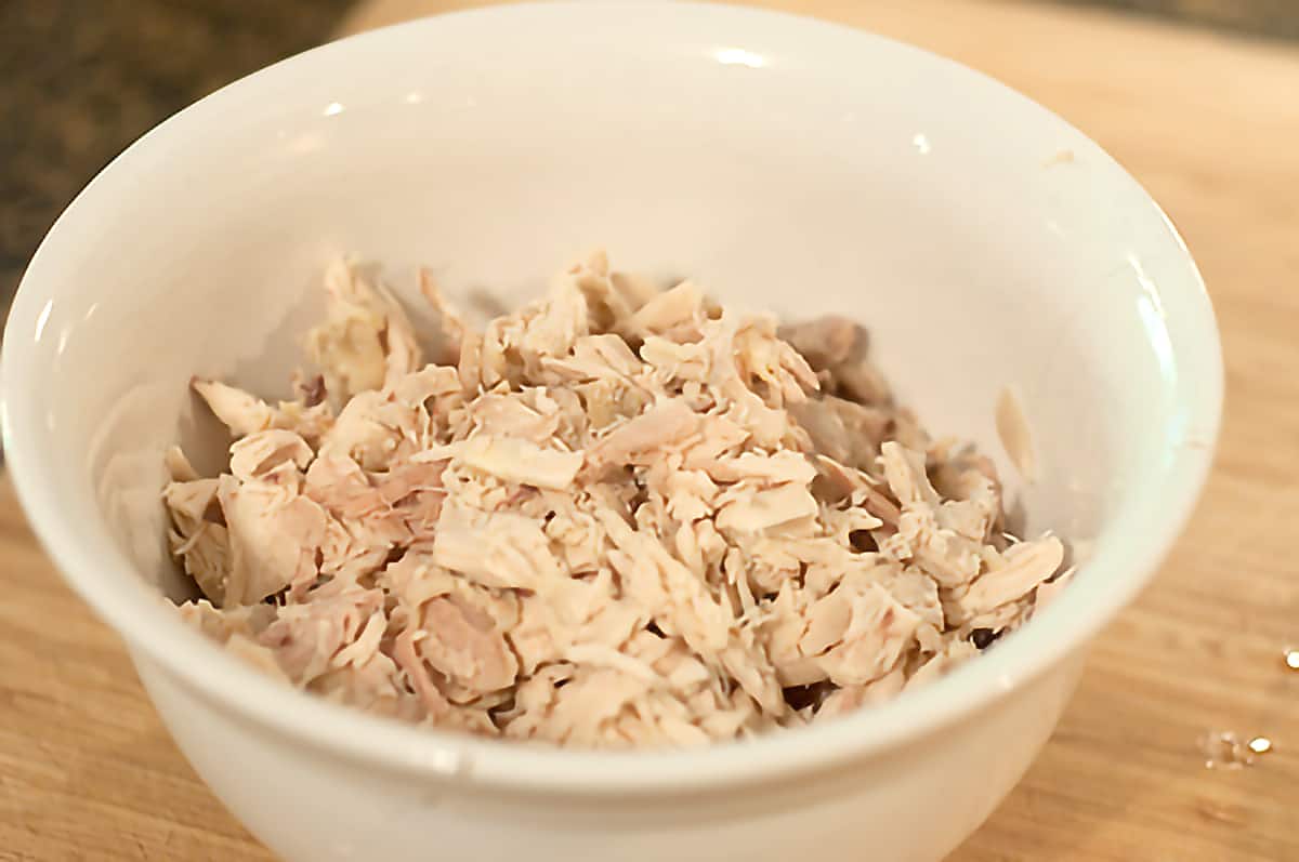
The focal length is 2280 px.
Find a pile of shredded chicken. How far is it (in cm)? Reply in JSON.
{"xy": [593, 520], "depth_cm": 38.6}
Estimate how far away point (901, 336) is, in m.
0.435
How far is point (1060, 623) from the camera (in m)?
0.328
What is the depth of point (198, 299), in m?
0.409
